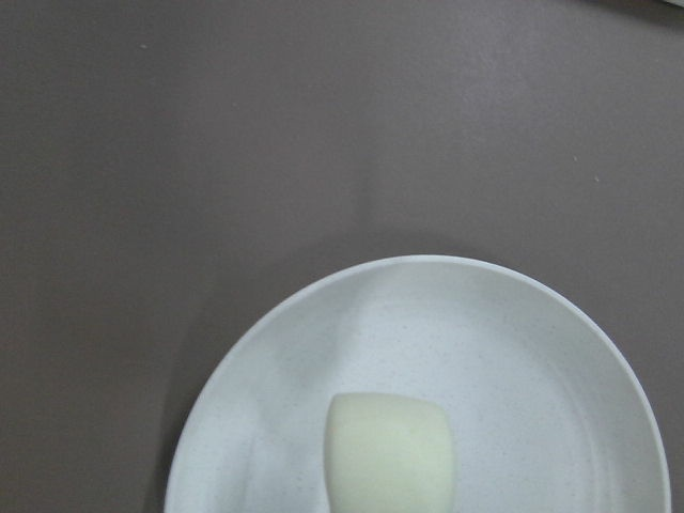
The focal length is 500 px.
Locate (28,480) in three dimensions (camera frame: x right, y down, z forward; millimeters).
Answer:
(-129, 91, 203)

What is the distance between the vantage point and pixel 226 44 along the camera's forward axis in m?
0.233

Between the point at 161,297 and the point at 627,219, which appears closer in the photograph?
the point at 161,297

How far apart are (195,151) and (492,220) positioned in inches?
5.60

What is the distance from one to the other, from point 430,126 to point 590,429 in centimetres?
15.7

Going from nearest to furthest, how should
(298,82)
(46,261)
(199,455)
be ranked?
(199,455) < (46,261) < (298,82)

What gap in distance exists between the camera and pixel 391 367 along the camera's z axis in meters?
0.219

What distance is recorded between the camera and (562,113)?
0.248 m

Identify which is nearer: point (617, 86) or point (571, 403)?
point (571, 403)

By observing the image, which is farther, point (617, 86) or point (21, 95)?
point (617, 86)

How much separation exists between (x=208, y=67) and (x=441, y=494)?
20.1 centimetres

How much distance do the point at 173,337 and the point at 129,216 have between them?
57mm

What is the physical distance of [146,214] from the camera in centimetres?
22.0

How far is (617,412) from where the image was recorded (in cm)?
21.6

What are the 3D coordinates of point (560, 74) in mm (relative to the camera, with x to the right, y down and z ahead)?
(110, -94, 251)

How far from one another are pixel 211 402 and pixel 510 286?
13.0cm

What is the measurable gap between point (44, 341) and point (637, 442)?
0.257 m

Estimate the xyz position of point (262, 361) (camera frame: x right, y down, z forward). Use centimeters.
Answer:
(-3.3, 4.2, 20.2)

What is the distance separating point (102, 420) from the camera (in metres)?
0.209

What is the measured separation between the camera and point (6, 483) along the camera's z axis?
7.96 inches

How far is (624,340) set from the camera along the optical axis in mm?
239

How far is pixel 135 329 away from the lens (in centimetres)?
21.4

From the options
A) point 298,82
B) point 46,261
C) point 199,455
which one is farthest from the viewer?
point 298,82
